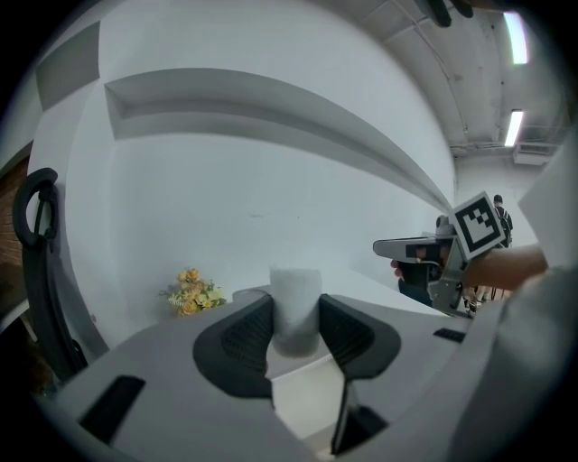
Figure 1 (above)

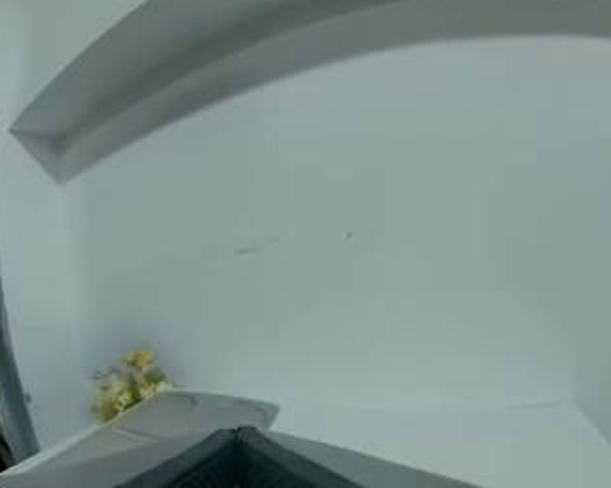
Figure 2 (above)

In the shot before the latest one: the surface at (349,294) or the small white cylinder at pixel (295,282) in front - the small white cylinder at pixel (295,282)
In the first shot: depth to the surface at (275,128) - 17.7 inches
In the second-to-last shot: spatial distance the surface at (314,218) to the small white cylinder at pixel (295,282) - 19.8 inches
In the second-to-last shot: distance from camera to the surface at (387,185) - 31.2 inches
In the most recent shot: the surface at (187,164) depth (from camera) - 20.3 inches
